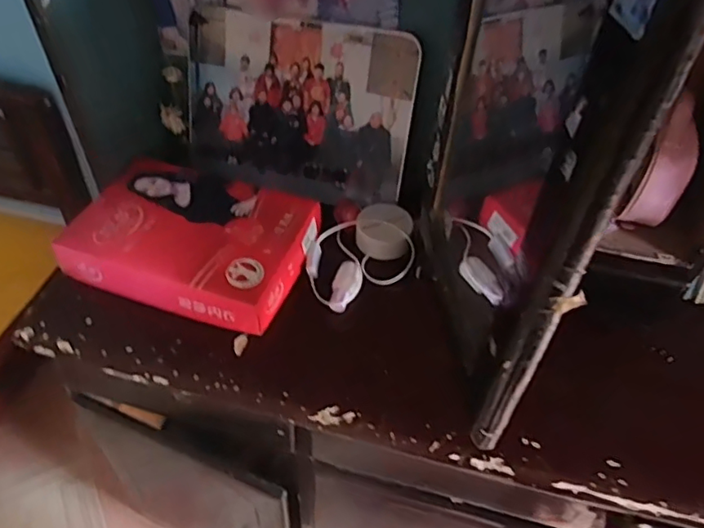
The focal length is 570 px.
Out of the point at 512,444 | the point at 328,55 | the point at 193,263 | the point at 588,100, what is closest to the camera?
the point at 588,100

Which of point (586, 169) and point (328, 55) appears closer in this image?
point (586, 169)

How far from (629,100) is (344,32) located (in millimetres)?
698

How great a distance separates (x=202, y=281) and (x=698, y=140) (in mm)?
677

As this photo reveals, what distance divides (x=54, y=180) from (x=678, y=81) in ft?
4.484

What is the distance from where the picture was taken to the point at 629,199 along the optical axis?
0.793m

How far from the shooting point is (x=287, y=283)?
87.2 centimetres

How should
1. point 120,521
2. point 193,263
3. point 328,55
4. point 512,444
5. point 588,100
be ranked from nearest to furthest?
1. point 588,100
2. point 512,444
3. point 193,263
4. point 328,55
5. point 120,521

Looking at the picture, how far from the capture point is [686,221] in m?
0.775

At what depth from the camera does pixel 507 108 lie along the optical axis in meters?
1.066

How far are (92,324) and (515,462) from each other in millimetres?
627

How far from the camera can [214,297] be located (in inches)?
31.81

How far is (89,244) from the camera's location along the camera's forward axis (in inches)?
33.85

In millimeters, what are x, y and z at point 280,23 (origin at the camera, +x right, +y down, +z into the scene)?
(-117, -392, 939)

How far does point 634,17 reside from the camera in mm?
283

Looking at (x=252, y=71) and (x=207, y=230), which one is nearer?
(x=207, y=230)

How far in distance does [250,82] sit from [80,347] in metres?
0.522

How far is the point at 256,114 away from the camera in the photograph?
1012 millimetres

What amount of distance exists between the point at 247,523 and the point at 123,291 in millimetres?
842

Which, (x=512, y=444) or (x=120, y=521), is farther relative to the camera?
(x=120, y=521)

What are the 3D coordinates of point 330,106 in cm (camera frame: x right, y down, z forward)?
(-3.8, -26.7, 98.0)

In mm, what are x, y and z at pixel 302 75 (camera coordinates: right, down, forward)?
(-84, -316, 965)

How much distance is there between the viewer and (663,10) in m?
0.272
